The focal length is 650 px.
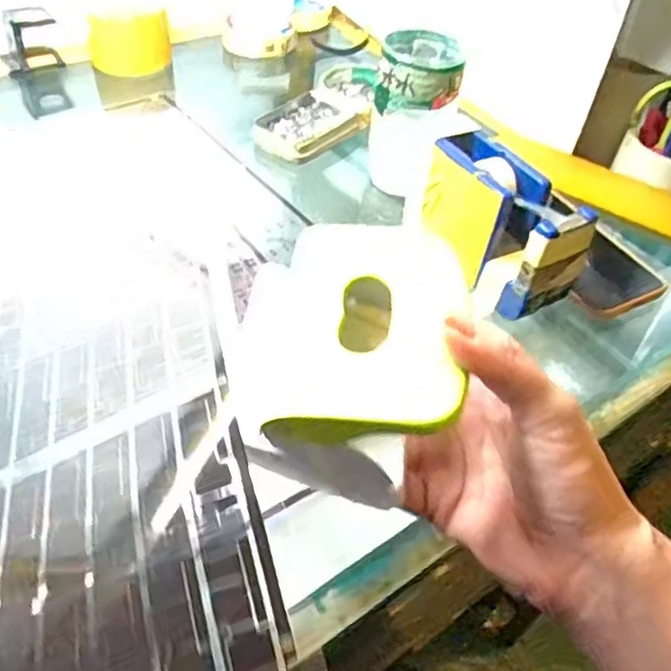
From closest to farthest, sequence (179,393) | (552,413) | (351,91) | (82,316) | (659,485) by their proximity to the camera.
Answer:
1. (552,413)
2. (179,393)
3. (82,316)
4. (659,485)
5. (351,91)

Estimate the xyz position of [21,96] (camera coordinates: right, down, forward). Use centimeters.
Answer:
(-32.8, -25.1, 68.0)

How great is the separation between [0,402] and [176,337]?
3.71 inches

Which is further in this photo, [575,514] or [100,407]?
[100,407]

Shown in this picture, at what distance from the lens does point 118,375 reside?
28.0cm

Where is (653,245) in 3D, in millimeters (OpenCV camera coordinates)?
(283, -80, 576)

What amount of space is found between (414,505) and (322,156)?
1.185 ft

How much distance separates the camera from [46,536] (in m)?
0.241

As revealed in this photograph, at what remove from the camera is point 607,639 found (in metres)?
0.250

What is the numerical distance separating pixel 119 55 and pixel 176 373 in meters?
0.523

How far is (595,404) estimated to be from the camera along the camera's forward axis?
421 millimetres

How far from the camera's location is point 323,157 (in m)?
0.561

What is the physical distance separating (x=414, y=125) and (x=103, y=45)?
0.348 m

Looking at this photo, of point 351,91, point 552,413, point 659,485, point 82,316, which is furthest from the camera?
point 351,91

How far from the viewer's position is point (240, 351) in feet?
0.860

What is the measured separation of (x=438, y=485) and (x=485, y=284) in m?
0.199

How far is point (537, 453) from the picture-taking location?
0.781ft

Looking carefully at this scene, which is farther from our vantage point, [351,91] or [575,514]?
[351,91]

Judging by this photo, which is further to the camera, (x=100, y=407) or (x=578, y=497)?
(x=100, y=407)

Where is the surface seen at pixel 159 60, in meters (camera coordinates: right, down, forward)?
(-0.185, -0.289, 0.682)

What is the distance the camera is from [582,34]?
558 millimetres

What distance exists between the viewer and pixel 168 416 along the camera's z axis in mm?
255

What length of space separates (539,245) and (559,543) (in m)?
0.207
